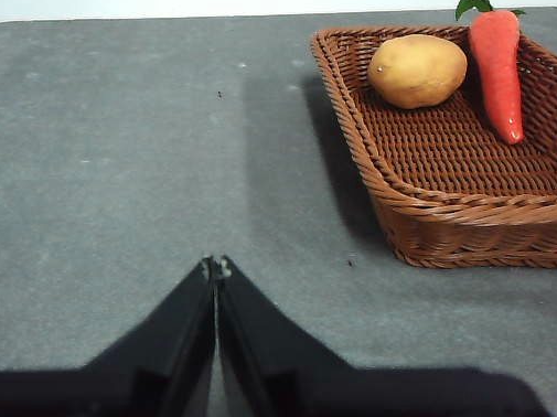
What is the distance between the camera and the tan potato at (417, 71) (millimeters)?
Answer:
about 405 millimeters
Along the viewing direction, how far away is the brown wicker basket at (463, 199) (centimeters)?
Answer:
about 24.5 centimeters
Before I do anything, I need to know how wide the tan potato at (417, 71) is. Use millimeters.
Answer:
about 80 millimeters
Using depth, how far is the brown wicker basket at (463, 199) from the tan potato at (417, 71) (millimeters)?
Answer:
about 191 millimeters
